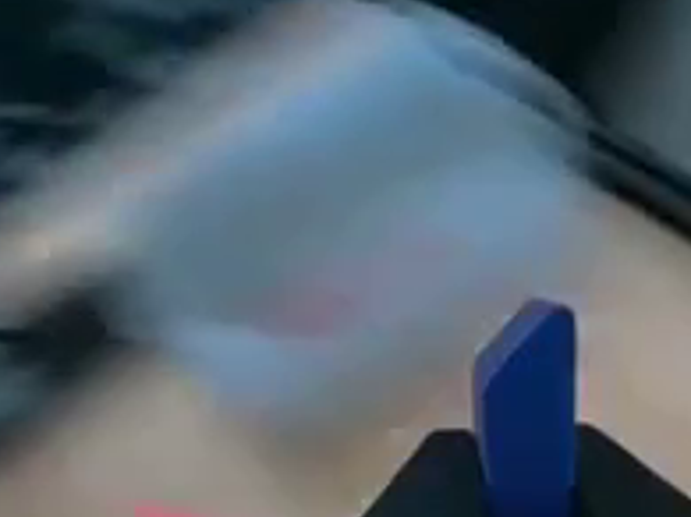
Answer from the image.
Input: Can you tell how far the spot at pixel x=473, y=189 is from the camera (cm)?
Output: 58.5 cm
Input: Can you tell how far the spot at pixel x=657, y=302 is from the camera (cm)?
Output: 47.9 cm
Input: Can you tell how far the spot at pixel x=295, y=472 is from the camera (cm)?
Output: 49.6 cm
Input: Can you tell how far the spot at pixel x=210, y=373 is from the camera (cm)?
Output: 48.2 cm
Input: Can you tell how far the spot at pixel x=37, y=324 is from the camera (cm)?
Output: 62.7 cm
